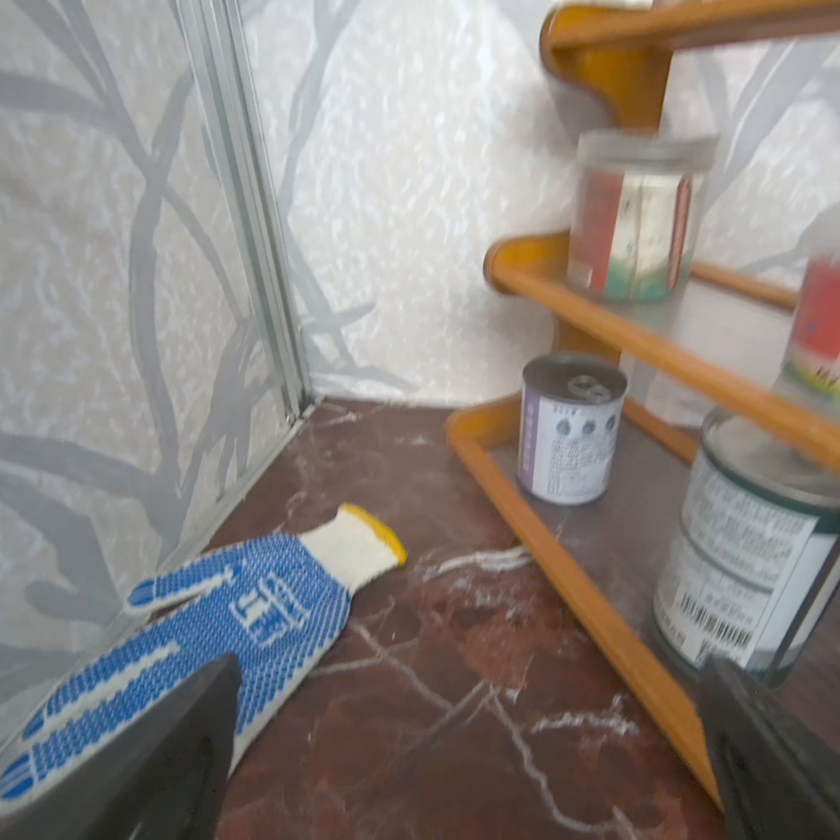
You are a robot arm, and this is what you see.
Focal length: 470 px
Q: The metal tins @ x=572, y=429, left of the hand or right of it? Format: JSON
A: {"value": "right"}
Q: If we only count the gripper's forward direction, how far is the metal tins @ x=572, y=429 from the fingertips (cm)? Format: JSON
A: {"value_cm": 22.4}
